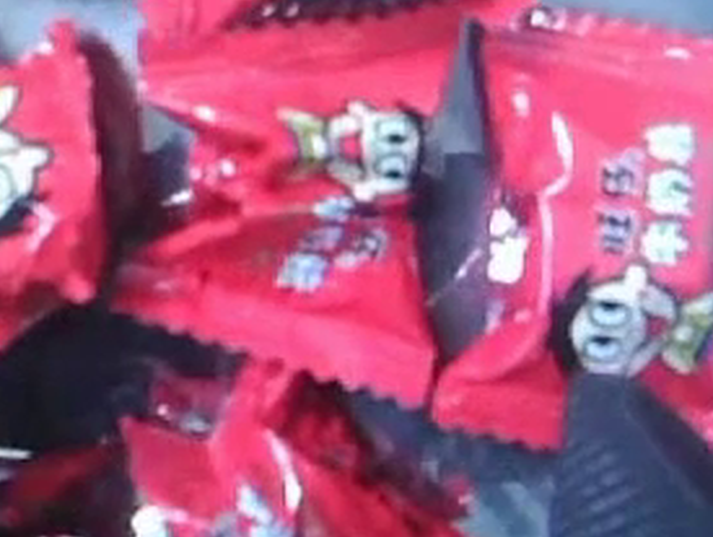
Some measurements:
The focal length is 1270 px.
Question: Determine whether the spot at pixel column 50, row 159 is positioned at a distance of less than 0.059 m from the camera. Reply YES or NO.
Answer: NO.

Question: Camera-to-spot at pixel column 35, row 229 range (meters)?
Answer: 0.116 m.

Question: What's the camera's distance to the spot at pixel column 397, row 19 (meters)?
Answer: 0.114 m.

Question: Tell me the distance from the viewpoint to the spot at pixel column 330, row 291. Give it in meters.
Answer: 0.120 m.

